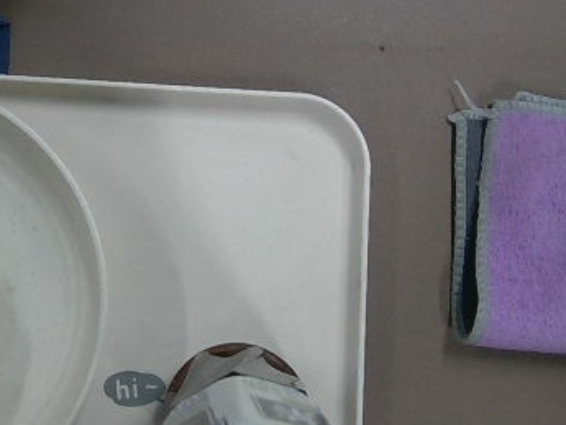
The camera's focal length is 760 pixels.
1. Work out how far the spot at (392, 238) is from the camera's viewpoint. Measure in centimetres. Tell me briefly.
Maybe 37.2 cm.
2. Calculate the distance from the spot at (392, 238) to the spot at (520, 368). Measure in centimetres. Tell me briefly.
Just about 8.6 cm.
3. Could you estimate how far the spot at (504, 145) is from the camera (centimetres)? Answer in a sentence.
Its depth is about 37.4 cm.
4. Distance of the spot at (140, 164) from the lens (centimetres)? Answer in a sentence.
I'd say 35.6 cm.
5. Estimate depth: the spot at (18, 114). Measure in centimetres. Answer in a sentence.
I'd say 34.9 cm.
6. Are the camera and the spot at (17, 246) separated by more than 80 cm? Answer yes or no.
no
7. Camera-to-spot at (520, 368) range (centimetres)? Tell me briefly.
About 37.6 cm.
